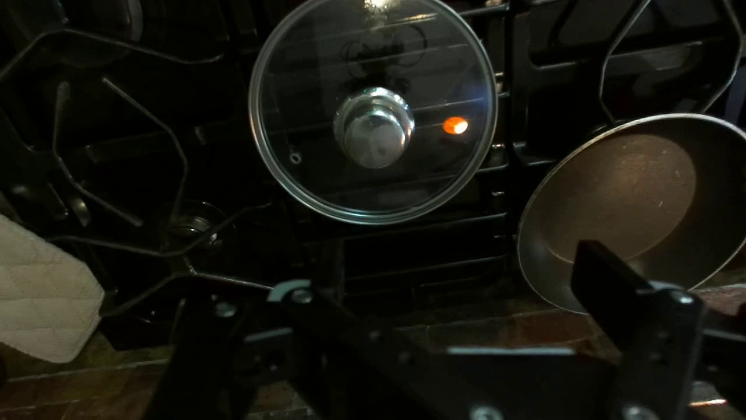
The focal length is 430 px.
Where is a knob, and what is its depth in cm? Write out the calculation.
Position in the image: (374, 120)
Edges: (353, 161), (393, 92)
Size in pixels = √((393 - 353)² + (161 - 92)²) = 80 px
True size ≈ 6.0 cm
Distance from the camera = focal length · true size / size in pixels = 430 · 6.0 / 80 = 32.2 cm
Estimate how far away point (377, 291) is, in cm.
47.8
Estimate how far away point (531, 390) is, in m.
0.085
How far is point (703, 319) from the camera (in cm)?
10.7
